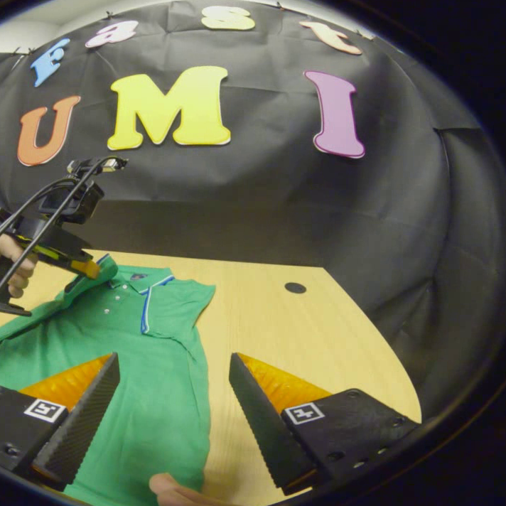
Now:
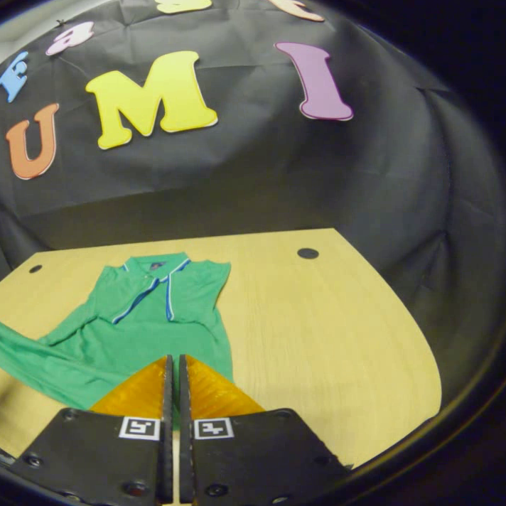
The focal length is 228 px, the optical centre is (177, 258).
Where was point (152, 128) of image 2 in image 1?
[164, 138]
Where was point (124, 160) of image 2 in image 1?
[128, 164]
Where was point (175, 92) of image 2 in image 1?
[196, 105]
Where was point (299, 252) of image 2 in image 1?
[287, 286]
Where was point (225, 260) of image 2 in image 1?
[211, 282]
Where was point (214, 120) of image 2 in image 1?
[226, 139]
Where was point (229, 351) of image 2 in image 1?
[203, 375]
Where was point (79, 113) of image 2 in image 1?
[97, 109]
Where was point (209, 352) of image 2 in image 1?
[184, 370]
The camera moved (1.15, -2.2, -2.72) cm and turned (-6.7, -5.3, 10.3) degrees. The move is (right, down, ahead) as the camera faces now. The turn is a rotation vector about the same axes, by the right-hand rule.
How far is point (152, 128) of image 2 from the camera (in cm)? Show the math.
In image 1: (164, 138)
Lens distortion: too large to triangulate
Estimated depth: about 51.2 cm
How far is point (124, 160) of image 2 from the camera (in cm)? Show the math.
In image 1: (128, 164)
Lens distortion: too large to triangulate
Estimated depth: about 57.1 cm
